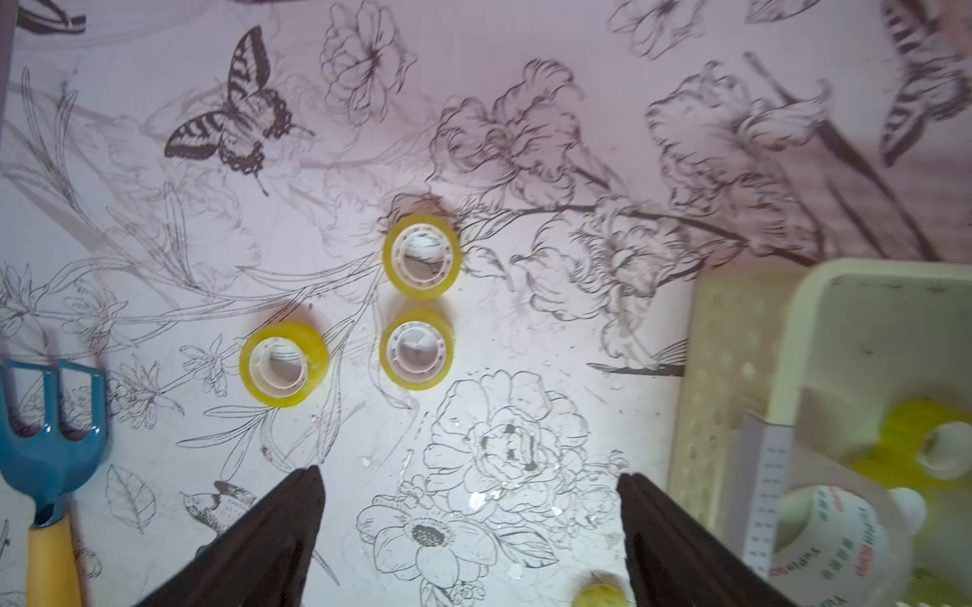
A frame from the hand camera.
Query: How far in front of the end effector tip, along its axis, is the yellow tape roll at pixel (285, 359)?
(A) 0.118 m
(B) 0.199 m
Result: (A) 0.118 m
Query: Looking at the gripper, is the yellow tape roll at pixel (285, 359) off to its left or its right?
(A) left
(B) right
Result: (A) left
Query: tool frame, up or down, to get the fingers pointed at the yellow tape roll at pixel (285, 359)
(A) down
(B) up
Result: (A) down
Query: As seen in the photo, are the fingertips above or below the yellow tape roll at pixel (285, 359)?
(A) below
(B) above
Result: (A) below
